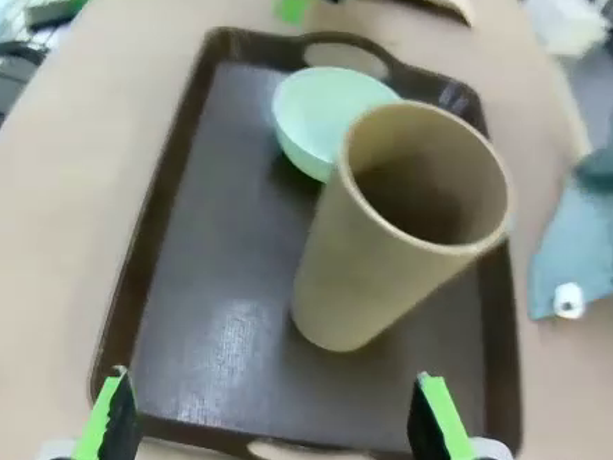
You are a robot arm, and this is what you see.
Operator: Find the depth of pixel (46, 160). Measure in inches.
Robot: About 14.8 in.
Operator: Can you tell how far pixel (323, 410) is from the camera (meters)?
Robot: It's roughly 0.312 m from the lens.
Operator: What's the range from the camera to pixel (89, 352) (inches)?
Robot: Estimated at 11.9 in.
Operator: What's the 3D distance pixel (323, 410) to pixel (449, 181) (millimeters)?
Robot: 164 mm or so.
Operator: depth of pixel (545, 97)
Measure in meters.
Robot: I'd say 0.569 m.
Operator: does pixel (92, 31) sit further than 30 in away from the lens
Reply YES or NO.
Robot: NO.
